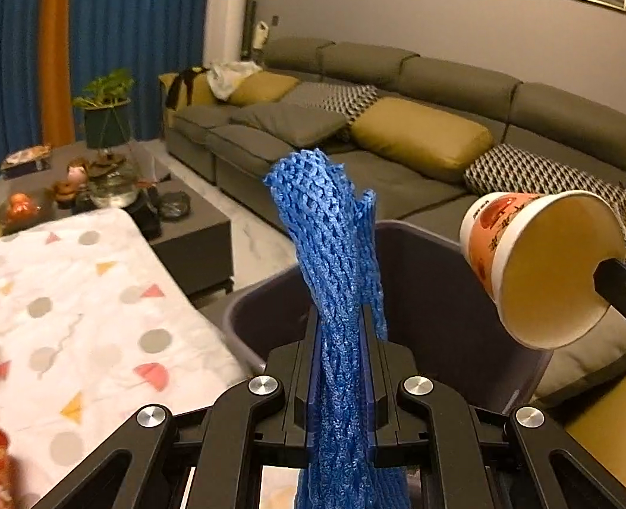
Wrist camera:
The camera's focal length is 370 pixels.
Depth estimate for the point at x=89, y=425, please.
a) 21.6 centimetres
b) 49.5 centimetres
c) 32.7 centimetres
d) 14.3 centimetres
=> a
Depth estimate for the point at x=313, y=184, please.
a) 15.0 centimetres
b) 30.2 centimetres
c) 7.4 centimetres
d) 3.7 centimetres
=> a
Depth estimate for the dark plastic bin seen at x=427, y=301, please.
a) 38.7 centimetres
b) 21.2 centimetres
c) 11.6 centimetres
d) 70.8 centimetres
=> a
Depth estimate for the point at x=193, y=131, please.
a) 103.1 centimetres
b) 200.4 centimetres
=> b
Depth estimate for the point at x=548, y=8, please.
a) 114.6 centimetres
b) 395.2 centimetres
c) 212.9 centimetres
d) 61.7 centimetres
=> a
